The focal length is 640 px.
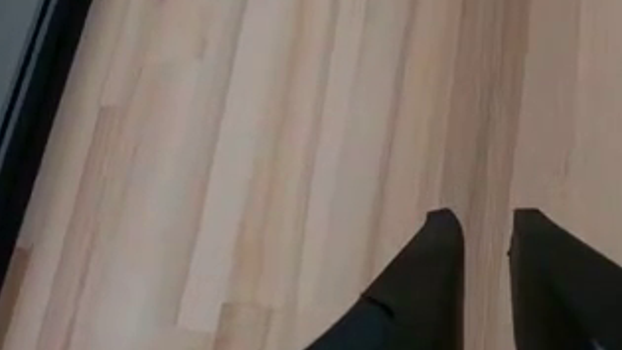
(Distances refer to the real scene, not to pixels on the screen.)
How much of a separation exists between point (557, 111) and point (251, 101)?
0.14 metres

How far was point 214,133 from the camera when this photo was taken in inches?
11.83

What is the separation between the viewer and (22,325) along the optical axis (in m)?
0.34

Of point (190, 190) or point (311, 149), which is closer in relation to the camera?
point (311, 149)

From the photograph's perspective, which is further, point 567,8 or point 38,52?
point 38,52

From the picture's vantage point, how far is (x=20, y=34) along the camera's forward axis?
7.406ft

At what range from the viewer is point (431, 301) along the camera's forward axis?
0.07 m

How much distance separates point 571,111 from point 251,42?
0.16 metres

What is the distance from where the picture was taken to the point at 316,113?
0.875 ft

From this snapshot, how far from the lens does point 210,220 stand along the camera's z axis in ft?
0.94

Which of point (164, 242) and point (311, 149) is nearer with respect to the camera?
point (311, 149)

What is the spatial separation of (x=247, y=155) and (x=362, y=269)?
0.08m

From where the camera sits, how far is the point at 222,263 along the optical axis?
0.902ft

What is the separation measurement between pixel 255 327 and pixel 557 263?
0.19 metres

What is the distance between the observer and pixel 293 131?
0.27 metres

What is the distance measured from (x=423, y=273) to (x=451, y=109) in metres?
0.16

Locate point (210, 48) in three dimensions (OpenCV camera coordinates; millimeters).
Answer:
(-48, -62, 320)

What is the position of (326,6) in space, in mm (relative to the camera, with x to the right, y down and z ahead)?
(7, -74, 281)

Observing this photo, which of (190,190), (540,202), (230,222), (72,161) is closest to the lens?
(540,202)

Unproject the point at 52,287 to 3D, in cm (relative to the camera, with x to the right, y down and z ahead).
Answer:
(-12.3, 5.4, 33.8)

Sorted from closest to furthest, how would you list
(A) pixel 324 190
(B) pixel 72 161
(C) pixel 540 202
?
(C) pixel 540 202, (A) pixel 324 190, (B) pixel 72 161

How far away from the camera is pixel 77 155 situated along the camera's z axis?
0.36 meters

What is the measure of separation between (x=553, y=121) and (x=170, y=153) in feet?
0.60
